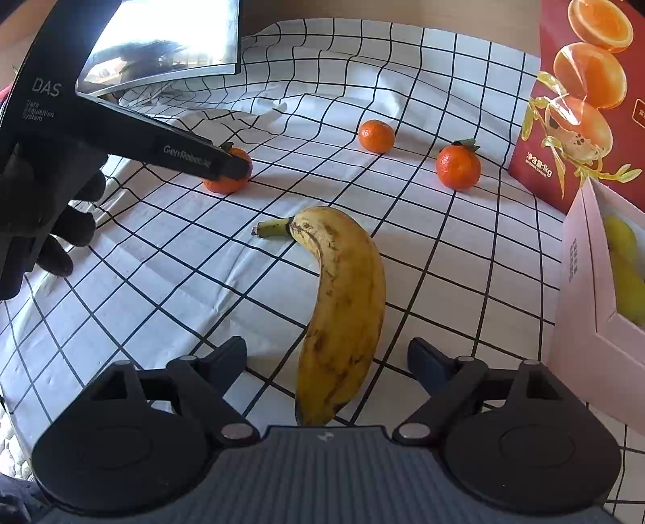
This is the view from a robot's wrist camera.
Question: How far from the surface at [451, 78] is the surface at [224, 297]? Reply in plain English.
Answer: The 3D distance between the surface at [224, 297] and the surface at [451, 78] comes to 39.4 cm.

Question: Depth reading at the surface at [317, 481]? Reply in plain English.
Answer: Looking through the camera, the surface at [317, 481] is about 4.3 cm away.

Question: Please tell me the depth of the surface at [451, 78] as seen from the camera. Reply in plain English.
Answer: The surface at [451, 78] lies at roughly 32.4 cm from the camera.

Question: Let me know the depth of the surface at [224, 297]. Reply in plain English.
Answer: Measured from the camera, the surface at [224, 297] is 18.7 cm away.

